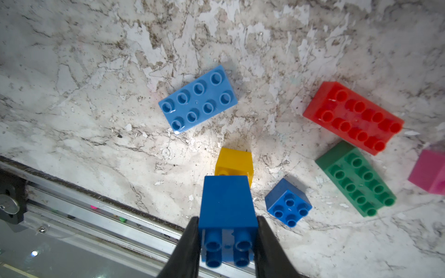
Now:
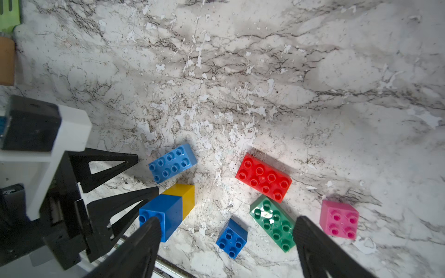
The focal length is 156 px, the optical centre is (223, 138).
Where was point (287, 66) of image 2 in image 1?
out of view
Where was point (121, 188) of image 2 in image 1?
[112, 145]
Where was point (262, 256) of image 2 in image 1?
[319, 220]
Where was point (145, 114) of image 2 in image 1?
[140, 12]
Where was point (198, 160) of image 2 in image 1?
[239, 96]
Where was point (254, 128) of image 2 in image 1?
[344, 38]
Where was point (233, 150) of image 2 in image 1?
[302, 78]
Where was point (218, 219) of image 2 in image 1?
[264, 180]
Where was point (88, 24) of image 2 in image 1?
out of view
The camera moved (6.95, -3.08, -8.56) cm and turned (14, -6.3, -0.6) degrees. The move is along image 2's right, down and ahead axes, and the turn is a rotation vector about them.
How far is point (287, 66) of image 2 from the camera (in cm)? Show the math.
Same point in image 1: out of view, so can't triangulate
Depth by eye ≈ 19.9 cm
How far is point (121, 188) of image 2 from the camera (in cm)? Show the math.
Same point in image 1: (112, 145)
Lens distortion: small
Without the rotation = (112, 145) rotated by (-14, 6.3, 0.6) degrees = (132, 181)
Shift in x = 132 − 121 = 11 px
Pixels from centre = 132 − 223 = -91 px
Depth = (focal length × move right − pixels from centre × move ahead) / shift = (156 × 6.95 − (-91) × (-8.56)) / 11 = (1084.2 − 778.96) / 11 = 305.24 / 11 = 27.7 cm
